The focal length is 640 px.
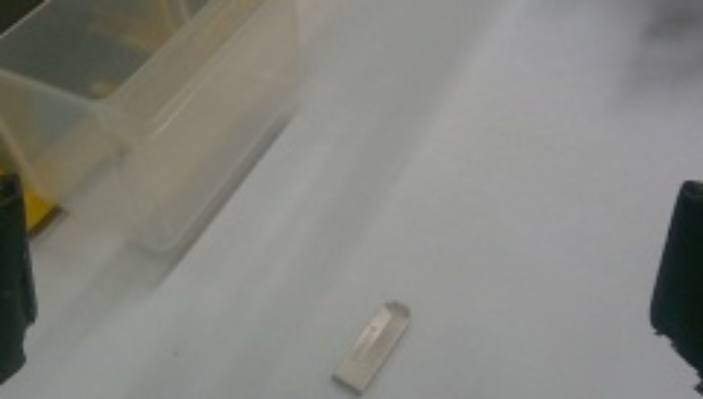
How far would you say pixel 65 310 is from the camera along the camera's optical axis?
25.4 centimetres

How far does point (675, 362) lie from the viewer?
23.0 cm

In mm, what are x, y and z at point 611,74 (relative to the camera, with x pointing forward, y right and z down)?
(328, 128, -63)

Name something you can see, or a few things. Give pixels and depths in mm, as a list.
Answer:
- chip [371, 345]: 237 mm

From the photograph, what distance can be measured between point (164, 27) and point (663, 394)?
25.2 cm

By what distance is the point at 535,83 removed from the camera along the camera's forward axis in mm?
328

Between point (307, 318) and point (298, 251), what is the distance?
0.032 m

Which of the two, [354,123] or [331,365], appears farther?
[354,123]

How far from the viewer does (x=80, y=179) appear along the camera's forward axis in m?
0.226

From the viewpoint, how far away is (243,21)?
22.4 cm

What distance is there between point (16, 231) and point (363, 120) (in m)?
0.247

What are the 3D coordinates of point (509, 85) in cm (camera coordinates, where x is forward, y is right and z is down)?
(32.7, 7.8, -5.8)

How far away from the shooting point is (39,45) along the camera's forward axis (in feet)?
0.745

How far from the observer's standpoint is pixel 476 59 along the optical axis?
1.124ft

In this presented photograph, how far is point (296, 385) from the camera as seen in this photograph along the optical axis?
0.229 metres

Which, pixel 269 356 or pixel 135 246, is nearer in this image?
pixel 269 356

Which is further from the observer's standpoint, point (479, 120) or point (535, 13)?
point (535, 13)

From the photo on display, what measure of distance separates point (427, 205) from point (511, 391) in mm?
87
